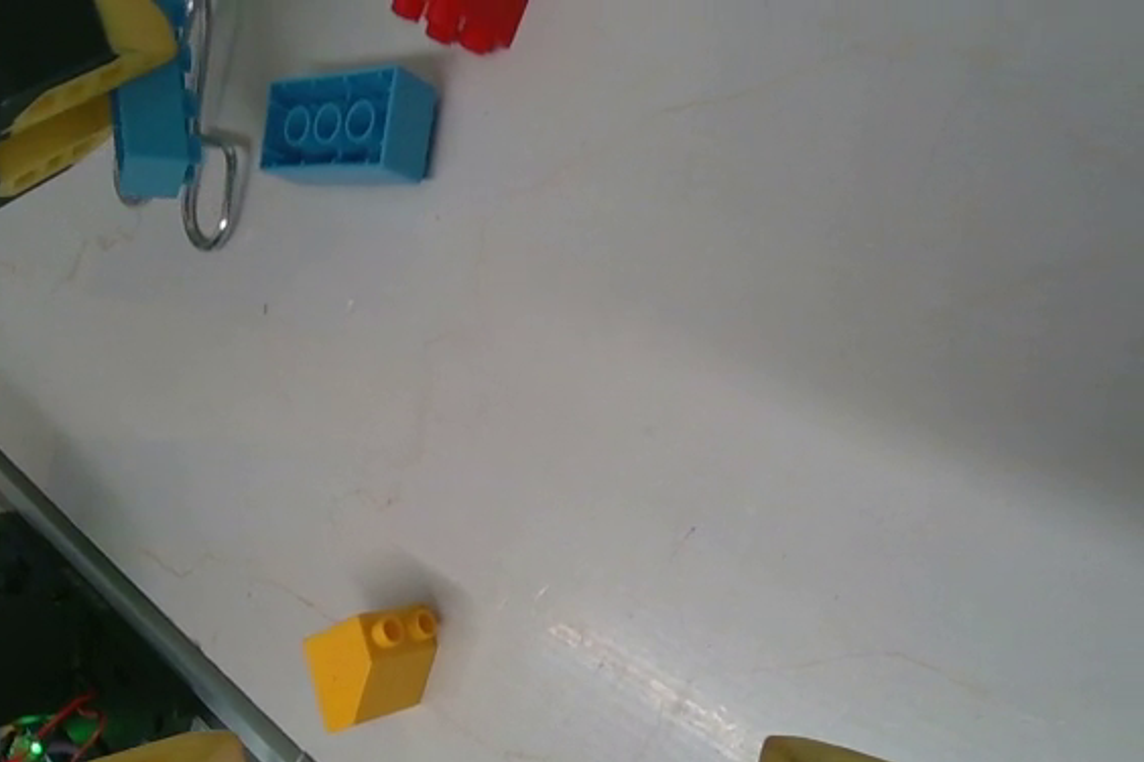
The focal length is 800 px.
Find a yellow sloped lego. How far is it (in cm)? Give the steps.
Location: (374, 663)
Endpoints: (314, 684), (437, 643)
Size in pixels = sqrt((437 - 314)^2 + (684 - 643)^2) = 130 px
True size ≈ 4.1 cm
Depth = focal length * true size / size in pixels = 800 * 4.1 / 130 = 25.2 cm
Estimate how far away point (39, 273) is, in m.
0.439
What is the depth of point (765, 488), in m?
0.203
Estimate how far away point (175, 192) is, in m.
0.263
